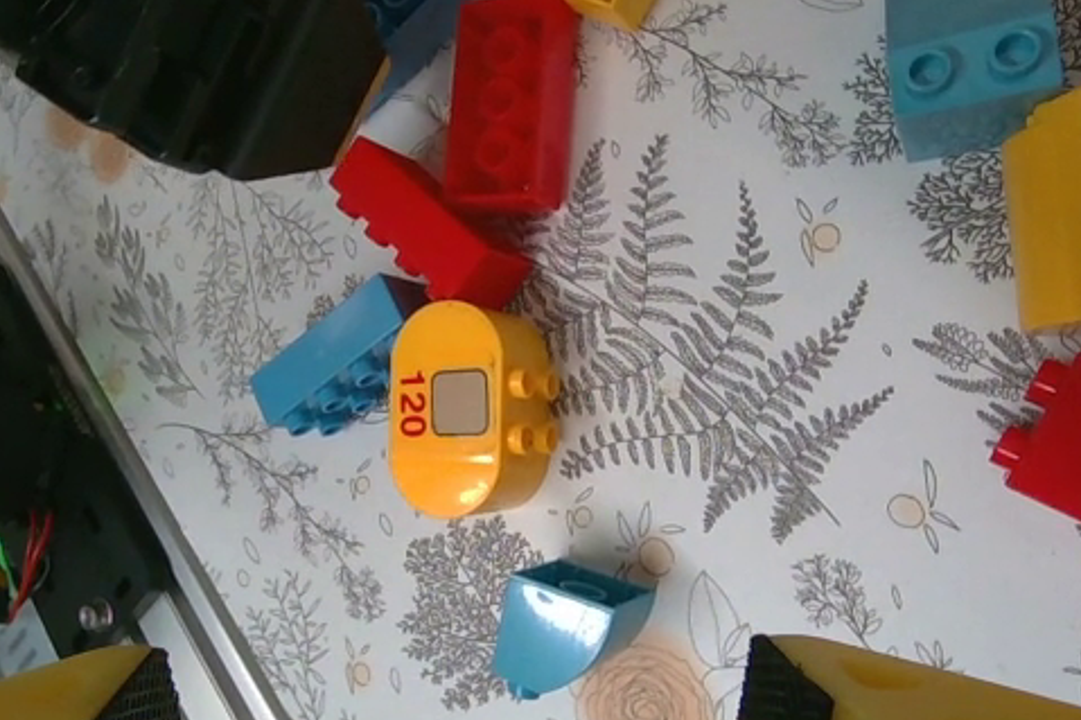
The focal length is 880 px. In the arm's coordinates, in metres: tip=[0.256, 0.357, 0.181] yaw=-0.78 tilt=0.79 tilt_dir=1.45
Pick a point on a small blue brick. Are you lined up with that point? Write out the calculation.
Small blue brick: at (323, 380)
Where the gripper would land if lowered vertically: (780, 559)
Gap right in the image ≈ -0.129 m
Gap up in the image ≈ 0.055 m
Image right, in the arm's axes = (cos(yaw), sin(yaw)) = (cos(-0.78), sin(-0.78)) = (0.711, -0.703)
Image up, in the arm's axes = (-sin(yaw), cos(yaw)) = (0.703, 0.711)
Move = gap right · image right + gap up · image up = -0.129 · (0.711, -0.703) + 0.055 · (0.703, 0.711) = (-0.053, 0.130) m
Goal = tip + move = (0.256, 0.357) + (-0.053, 0.130) = (0.203, 0.487) m
Distance to move = √((-0.053)² + 0.130²) = 0.140 m
Lined up (within 0.02 m)? 0.140 ≥ 0.02, so no
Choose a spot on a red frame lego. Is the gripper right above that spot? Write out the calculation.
Red frame lego: at (515, 86)
Where the gripper would land if lowered vertically: (780, 559)
Gap right in the image ≈ -0.061 m
Gap up in the image ≈ 0.139 m
Image right, in the arm's axes = (cos(yaw), sin(yaw)) = (cos(-0.78), sin(-0.78)) = (0.711, -0.703)
Image up, in the arm's axes = (-sin(yaw), cos(yaw)) = (0.703, 0.711)
Move = gap right · image right + gap up · image up = -0.061 · (0.711, -0.703) + 0.139 · (0.703, 0.711) = (0.054, 0.142) m
Goal = tip + move = (0.256, 0.357) + (0.054, 0.142) = (0.310, 0.499) m
Distance to move = √(0.054² + 0.142²) = 0.152 m
Lined up (within 0.02 m)? 0.152 ≥ 0.02, so no
